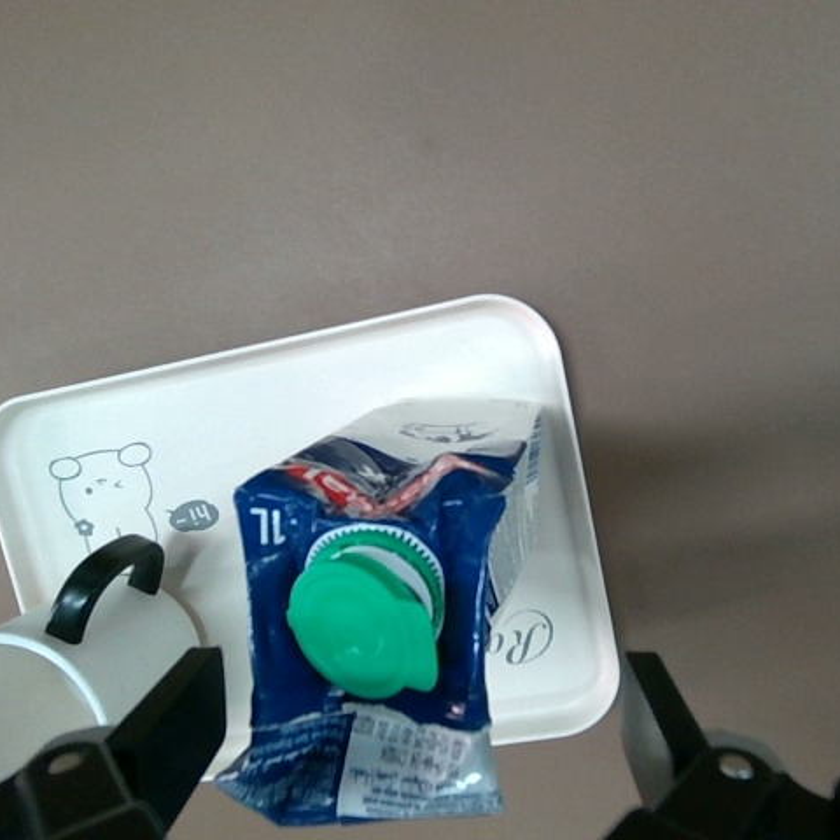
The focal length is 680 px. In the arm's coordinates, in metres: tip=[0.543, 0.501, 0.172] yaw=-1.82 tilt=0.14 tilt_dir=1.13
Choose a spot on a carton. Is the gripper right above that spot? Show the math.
Carton: pixel (375, 613)
Going straight down, the gripper lands at: (430, 669)
Error right in the picture ≈ -0.004 m
Error up in the picture ≈ 0.026 m
Picture right, in the arm's axes = (cos(yaw), sin(yaw)) = (cos(-1.82), sin(-1.82)) = (-0.247, -0.969)
Picture up, in the arm's axes = (-sin(yaw), cos(yaw)) = (0.969, -0.247)
Move = error right * picture right + error up * picture up = -0.004 * (-0.247, -0.969) + 0.026 * (0.969, -0.247) = (0.026, -0.003) m
Target = tip + move = (0.543, 0.501) + (0.026, -0.003) = (0.569, 0.498) m
Distance to move = sqrt(0.026^2 + (-0.003)^2) = 0.026 m
Lined up (within 0.02 m)? 0.026 >= 0.02, so no
